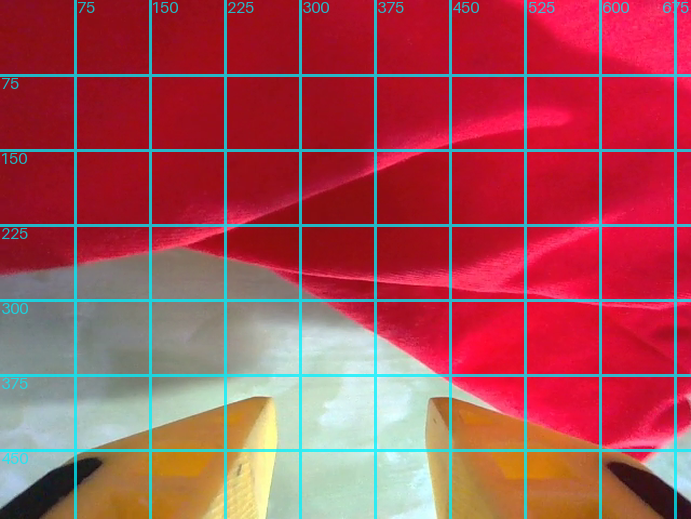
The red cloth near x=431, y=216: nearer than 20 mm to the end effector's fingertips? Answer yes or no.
no
